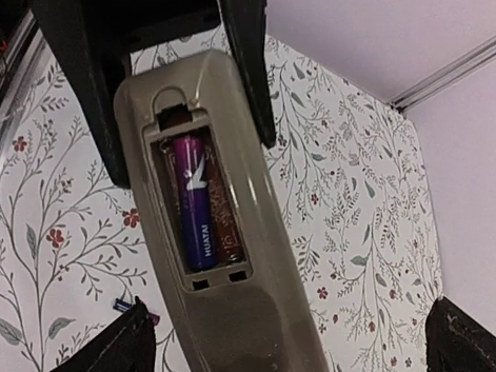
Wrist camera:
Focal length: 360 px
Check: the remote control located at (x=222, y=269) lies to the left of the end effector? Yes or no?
Yes.
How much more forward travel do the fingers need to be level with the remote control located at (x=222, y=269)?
I'd say 1.8 centimeters.
